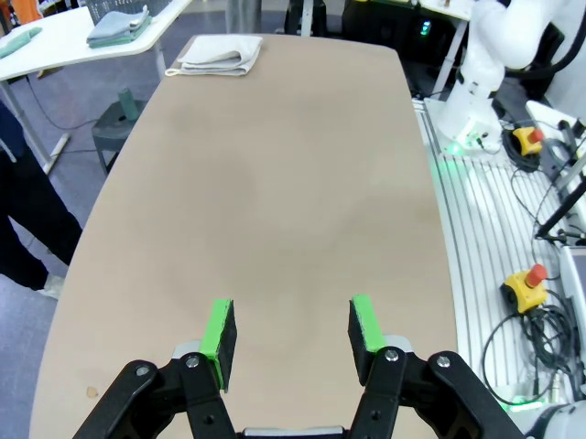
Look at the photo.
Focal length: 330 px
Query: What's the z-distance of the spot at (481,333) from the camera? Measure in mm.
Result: 561 mm from the camera.
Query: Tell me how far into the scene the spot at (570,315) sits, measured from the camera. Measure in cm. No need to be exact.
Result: Approximately 56 cm.
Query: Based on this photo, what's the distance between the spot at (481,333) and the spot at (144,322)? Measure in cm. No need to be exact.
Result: Roughly 60 cm.
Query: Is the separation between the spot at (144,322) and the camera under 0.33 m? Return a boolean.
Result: False
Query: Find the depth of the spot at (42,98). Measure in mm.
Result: Close to 2110 mm.
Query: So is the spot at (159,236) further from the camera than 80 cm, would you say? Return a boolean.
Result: False
